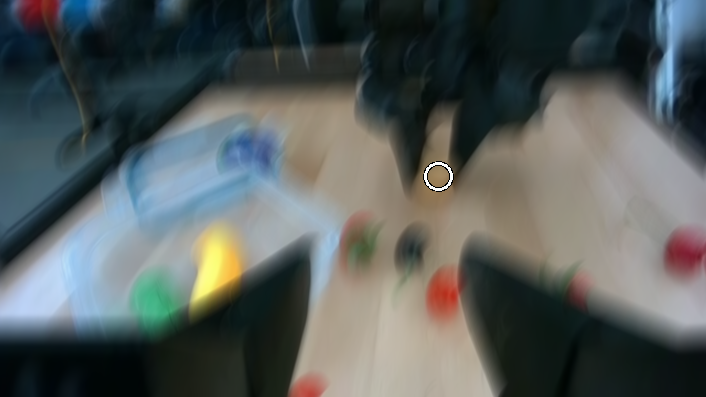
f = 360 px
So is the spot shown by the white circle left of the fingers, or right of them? right
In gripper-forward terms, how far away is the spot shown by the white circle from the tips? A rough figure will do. 25 centimeters
